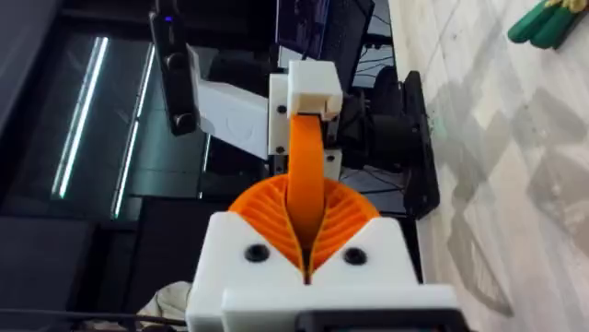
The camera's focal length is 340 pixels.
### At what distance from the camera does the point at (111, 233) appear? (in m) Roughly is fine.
2.1 metres, roughly.

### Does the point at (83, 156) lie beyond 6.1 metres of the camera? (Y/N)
N

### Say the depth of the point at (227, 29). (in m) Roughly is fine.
Close to 2.8 metres.

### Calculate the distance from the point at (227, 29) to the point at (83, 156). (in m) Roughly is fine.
1.5 metres

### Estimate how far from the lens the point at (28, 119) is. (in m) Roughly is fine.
About 2.5 metres.

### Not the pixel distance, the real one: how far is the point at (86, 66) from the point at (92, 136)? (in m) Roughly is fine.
0.6 metres or so.

